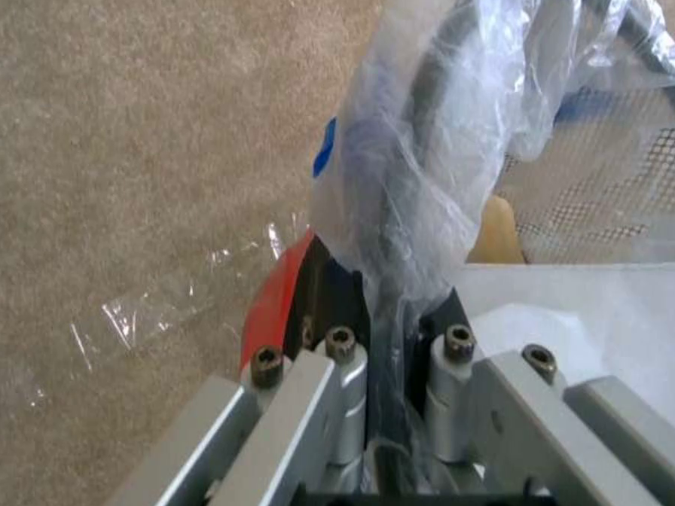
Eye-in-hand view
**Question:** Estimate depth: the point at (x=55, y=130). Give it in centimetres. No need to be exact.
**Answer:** Close to 39 centimetres.

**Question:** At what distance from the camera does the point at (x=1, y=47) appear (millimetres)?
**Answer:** Roughly 384 millimetres from the viewpoint.

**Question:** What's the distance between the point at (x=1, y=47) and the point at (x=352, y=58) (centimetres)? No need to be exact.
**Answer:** Just about 40 centimetres.

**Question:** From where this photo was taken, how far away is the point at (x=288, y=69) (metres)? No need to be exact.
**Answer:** Estimated at 0.49 metres.

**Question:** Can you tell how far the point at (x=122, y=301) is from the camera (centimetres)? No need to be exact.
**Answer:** Approximately 39 centimetres.

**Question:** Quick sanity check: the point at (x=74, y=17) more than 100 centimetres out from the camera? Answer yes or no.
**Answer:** no

